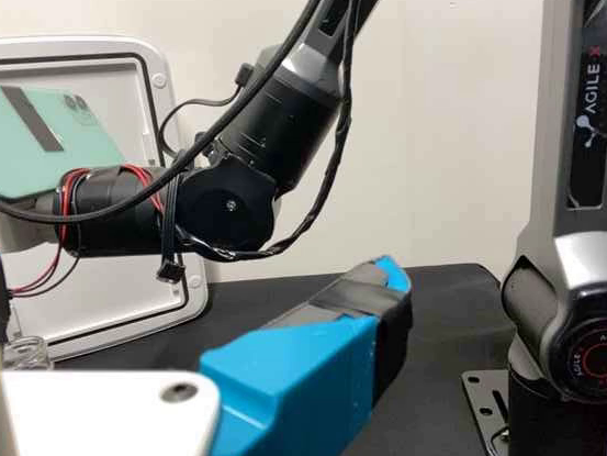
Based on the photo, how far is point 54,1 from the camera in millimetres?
633

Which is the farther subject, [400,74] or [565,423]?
[400,74]

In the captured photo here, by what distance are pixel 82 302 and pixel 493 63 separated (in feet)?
1.987

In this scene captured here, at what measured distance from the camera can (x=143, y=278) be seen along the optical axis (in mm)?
627

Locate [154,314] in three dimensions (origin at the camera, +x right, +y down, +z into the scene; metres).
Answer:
(-0.189, 0.110, 0.633)

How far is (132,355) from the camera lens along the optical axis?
23.18 inches

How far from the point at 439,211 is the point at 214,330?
0.359 m

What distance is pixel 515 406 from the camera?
31.7 cm

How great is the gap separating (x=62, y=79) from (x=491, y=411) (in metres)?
0.538

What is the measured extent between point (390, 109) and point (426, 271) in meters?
0.243

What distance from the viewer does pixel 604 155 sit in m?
0.255

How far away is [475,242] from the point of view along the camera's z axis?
2.392 feet

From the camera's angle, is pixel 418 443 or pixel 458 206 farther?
pixel 458 206

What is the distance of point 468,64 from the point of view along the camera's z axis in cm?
65.3

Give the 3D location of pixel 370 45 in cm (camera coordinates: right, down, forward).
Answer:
(8.9, -24.1, 64.6)

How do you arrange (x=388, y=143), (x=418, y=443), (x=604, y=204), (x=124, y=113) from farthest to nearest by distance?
(x=388, y=143) → (x=124, y=113) → (x=418, y=443) → (x=604, y=204)

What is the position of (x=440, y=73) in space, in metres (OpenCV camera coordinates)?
(0.185, -0.208, 0.657)

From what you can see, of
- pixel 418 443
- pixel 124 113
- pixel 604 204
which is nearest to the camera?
pixel 604 204

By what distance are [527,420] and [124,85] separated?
1.694ft

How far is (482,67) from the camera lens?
25.75 inches

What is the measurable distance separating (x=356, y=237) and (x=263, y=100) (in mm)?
492

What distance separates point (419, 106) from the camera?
0.671m

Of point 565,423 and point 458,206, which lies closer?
point 565,423
